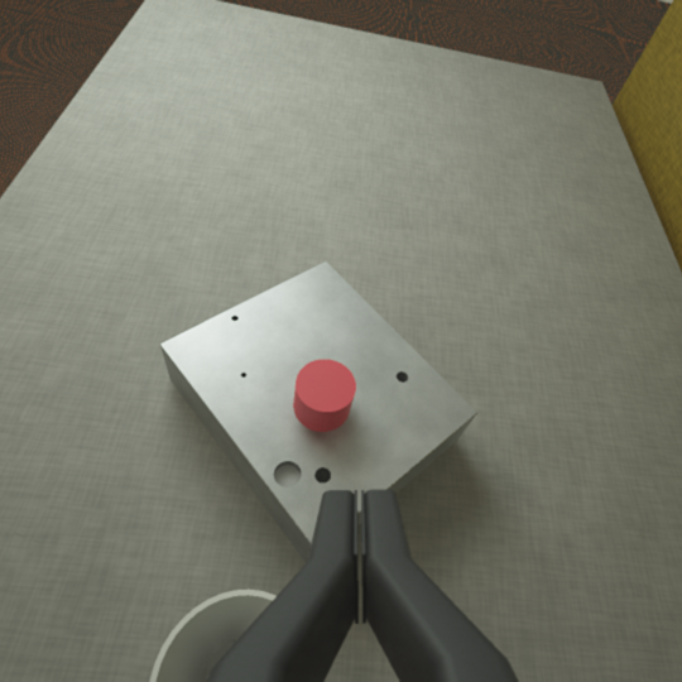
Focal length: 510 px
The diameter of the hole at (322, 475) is 1.2 centimeters.
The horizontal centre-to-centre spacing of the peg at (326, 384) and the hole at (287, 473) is 6.2 centimeters.
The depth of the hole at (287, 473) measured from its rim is 0.8 centimeters.
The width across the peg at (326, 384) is 4.6 centimeters.
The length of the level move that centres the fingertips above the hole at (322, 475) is 9.2 centimeters.
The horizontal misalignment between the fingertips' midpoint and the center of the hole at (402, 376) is 19.6 centimeters.
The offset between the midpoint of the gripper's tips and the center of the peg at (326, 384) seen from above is 15.0 centimeters.
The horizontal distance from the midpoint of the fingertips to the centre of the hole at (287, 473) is 9.4 centimeters.
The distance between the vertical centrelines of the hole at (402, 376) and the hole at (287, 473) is 12.8 centimeters.
